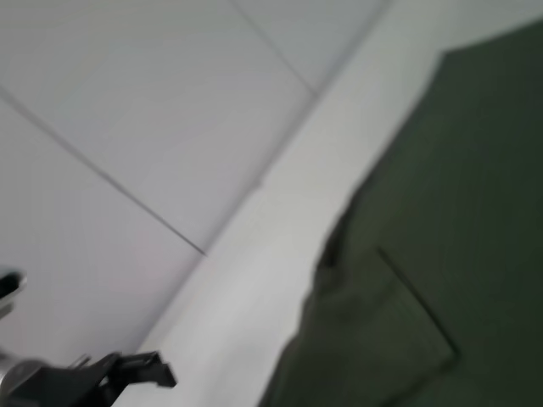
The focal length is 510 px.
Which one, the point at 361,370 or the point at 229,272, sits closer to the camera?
the point at 361,370

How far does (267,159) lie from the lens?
1.003 meters

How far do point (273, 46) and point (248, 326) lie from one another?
1.851ft

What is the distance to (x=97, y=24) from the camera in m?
0.827

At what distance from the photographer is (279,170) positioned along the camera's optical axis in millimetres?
936

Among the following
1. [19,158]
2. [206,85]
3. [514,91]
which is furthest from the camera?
[206,85]

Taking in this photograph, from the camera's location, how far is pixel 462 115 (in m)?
0.626

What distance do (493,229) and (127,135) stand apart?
613 millimetres

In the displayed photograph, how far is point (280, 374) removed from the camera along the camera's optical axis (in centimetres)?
54.0

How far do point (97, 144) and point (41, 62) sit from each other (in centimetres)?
14.6

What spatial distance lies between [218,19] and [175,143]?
237 millimetres

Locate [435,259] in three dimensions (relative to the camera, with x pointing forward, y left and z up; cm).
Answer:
(49.3, -15.2, -5.1)

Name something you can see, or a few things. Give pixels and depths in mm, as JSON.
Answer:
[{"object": "shirt", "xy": [424, 281], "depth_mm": 484}]

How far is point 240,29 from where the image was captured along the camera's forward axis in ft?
3.115

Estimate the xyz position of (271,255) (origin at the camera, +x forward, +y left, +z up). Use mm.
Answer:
(739, 6, -72)

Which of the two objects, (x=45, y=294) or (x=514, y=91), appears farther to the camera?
(x=45, y=294)

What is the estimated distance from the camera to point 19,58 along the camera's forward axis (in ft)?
2.542

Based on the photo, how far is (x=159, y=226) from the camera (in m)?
0.904
